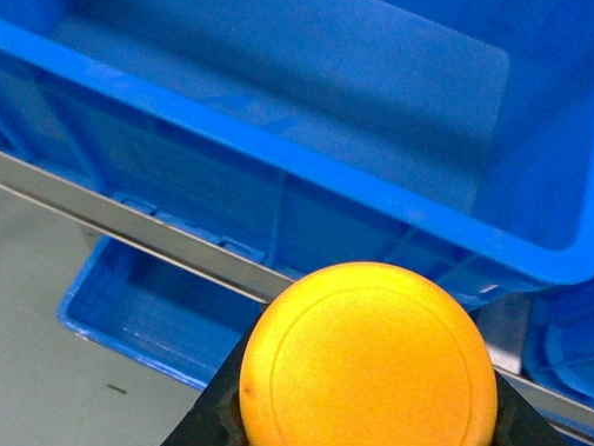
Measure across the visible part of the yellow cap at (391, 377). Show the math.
Actual span ≈ 3.8 cm
Edge pixels: (241, 377), (494, 377)
Apparent span = 494 - 241 = 253 px
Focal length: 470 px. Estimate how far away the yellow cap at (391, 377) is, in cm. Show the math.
Distance = focal length * actual span / apparent span = 470 * 3.8 / 253 = 7.1 cm
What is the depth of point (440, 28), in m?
0.464
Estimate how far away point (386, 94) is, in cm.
42.9
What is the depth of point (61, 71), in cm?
20.3
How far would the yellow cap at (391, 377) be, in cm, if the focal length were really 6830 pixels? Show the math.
Distance = focal length * actual span / apparent span = 6830 * 3.8 / 253 = 102.6 cm
